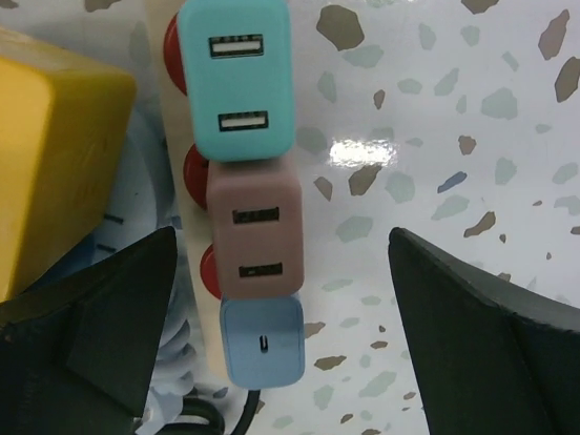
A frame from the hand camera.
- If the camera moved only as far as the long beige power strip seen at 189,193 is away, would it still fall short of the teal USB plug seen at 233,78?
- No.
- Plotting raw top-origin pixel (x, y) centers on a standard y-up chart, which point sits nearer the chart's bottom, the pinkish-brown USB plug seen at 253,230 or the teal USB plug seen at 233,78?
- The teal USB plug.
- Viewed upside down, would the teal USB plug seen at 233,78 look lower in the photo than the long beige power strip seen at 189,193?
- Yes.
